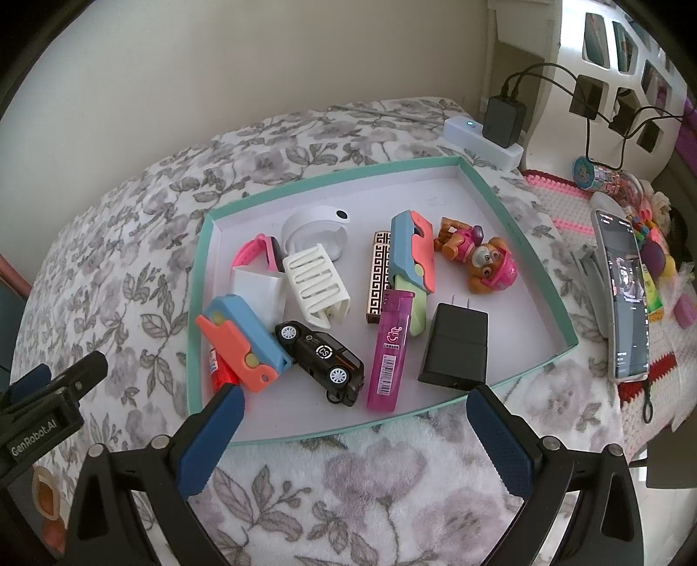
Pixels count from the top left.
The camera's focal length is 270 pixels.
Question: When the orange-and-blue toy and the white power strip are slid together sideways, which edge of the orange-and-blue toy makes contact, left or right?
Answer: Right

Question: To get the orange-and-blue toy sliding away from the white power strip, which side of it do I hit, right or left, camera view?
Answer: Right

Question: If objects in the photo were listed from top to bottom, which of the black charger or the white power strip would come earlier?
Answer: The white power strip

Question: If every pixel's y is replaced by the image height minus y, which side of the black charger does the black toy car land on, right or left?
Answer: Left

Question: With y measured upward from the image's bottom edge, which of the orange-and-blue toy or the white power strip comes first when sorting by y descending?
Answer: The white power strip

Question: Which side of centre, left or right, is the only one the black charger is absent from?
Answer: Left

